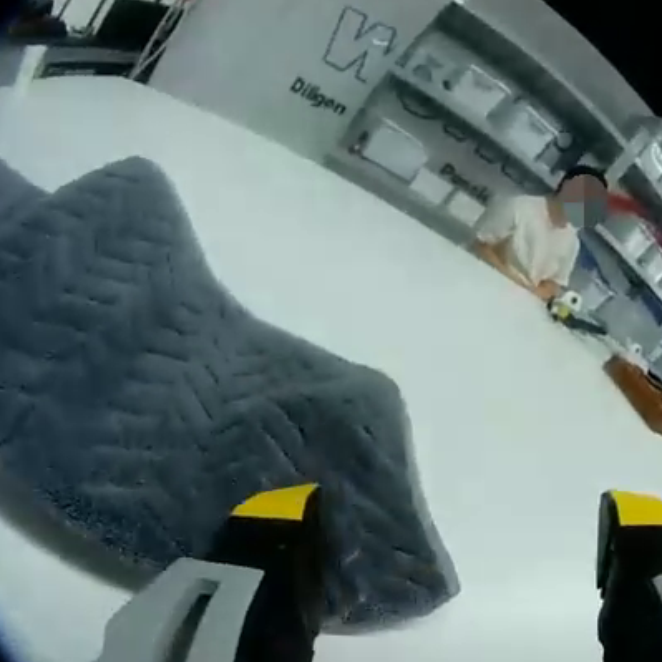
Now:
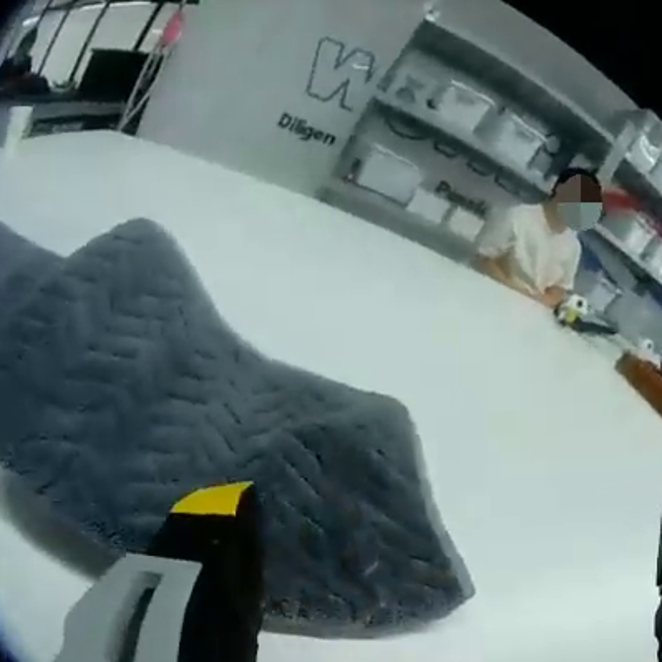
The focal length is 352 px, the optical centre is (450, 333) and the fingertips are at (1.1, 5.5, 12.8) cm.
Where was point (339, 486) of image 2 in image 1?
[322, 462]
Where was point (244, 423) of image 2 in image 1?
[224, 386]
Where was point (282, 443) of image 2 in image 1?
[264, 412]
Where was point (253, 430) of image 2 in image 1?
[233, 394]
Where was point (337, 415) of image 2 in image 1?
[325, 386]
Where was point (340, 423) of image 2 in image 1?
[328, 395]
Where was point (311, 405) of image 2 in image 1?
[297, 373]
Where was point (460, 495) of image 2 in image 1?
[446, 483]
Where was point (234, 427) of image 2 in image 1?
[214, 389]
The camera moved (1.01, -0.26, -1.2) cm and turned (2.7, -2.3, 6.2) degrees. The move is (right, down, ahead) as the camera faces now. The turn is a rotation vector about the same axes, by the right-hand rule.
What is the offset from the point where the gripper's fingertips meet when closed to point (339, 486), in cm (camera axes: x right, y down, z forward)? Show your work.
In image 1: (322, 462)
Lens distortion: too large to triangulate
Estimated depth ≈ 15.3 cm
Right of the camera ≈ -5.4 cm
Down from the camera ≈ 7.4 cm
From the fingertips = (right, down, depth) - fingertips = (-5.4, 7.4, 15.3) - (1.1, 5.5, 12.8) = (-6.5, 1.9, 2.5) cm
Between the fingers? no
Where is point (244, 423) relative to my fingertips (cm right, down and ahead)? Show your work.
In image 1: (224, 386)
Lens distortion: too large to triangulate
Estimated depth ≈ 15.2 cm
Right of the camera ≈ -10.4 cm
Down from the camera ≈ 4.6 cm
From the fingertips = (right, down, depth) - fingertips = (-10.4, 4.6, 15.2) - (1.1, 5.5, 12.8) = (-11.5, -0.9, 2.4) cm
Between the fingers? no
